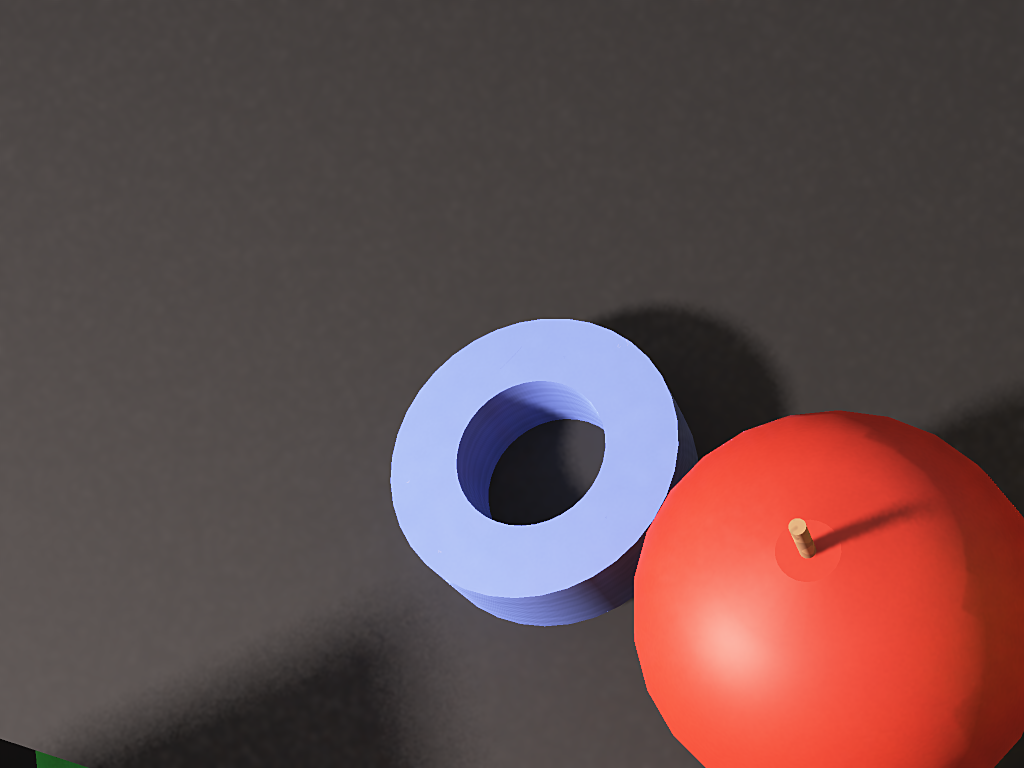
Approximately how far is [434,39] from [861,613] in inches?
8.72

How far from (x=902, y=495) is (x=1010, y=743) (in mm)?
43

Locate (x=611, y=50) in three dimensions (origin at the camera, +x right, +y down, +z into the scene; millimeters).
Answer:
(25, -84, 335)

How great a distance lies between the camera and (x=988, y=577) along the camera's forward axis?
0.195m

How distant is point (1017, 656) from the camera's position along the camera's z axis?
196 millimetres

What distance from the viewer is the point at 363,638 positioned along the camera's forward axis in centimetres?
28.5

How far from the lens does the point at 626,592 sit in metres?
0.265

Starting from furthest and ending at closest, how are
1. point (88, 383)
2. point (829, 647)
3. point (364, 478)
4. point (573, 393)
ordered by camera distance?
point (88, 383)
point (364, 478)
point (573, 393)
point (829, 647)

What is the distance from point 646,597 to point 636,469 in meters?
0.049

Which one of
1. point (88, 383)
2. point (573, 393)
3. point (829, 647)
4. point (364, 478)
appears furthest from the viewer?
point (88, 383)

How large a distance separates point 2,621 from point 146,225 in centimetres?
11.2

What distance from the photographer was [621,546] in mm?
254

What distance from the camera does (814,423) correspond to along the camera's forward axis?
8.45 inches

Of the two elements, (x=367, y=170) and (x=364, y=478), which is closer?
(x=364, y=478)

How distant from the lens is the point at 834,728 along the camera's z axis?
19.2 cm

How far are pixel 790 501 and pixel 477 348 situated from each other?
101 mm

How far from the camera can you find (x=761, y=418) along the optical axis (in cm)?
27.7

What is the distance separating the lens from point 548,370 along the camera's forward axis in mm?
277

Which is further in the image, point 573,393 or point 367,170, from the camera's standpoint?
point 367,170

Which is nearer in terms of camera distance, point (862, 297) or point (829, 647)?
point (829, 647)

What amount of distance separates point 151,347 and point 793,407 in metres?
0.167

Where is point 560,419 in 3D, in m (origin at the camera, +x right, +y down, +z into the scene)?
(0.011, 0.008, 0.293)

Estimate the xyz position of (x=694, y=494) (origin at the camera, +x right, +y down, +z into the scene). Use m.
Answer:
(0.029, 0.018, 0.214)
